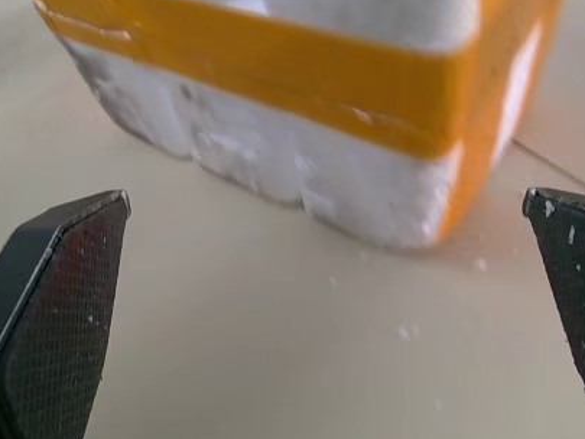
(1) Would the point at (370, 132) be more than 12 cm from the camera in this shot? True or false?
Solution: true
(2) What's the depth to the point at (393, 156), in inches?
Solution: 8.5 in
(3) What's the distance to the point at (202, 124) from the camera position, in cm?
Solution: 28.7 cm
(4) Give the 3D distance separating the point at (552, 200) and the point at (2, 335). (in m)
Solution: 0.086 m
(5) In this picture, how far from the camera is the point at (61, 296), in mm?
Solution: 71 mm
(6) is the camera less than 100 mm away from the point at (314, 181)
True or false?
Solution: false
